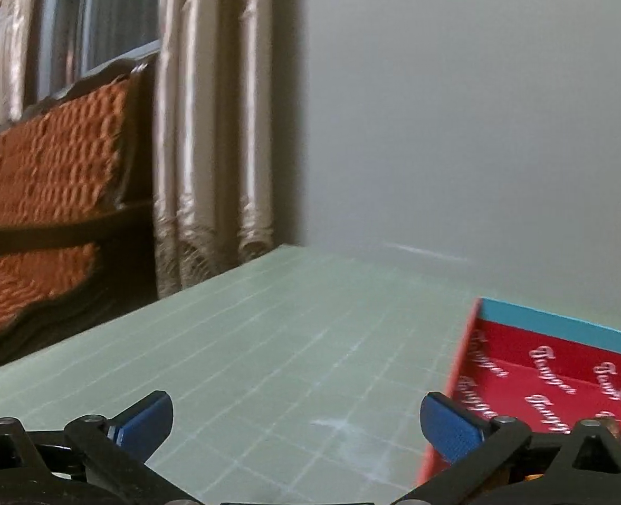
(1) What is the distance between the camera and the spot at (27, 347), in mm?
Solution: 548
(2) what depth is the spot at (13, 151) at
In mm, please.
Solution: 1079
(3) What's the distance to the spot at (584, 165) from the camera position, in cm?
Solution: 45.5
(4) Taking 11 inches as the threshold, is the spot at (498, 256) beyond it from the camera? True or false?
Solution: true
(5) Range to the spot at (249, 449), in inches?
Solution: 8.5
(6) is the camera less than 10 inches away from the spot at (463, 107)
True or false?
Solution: false
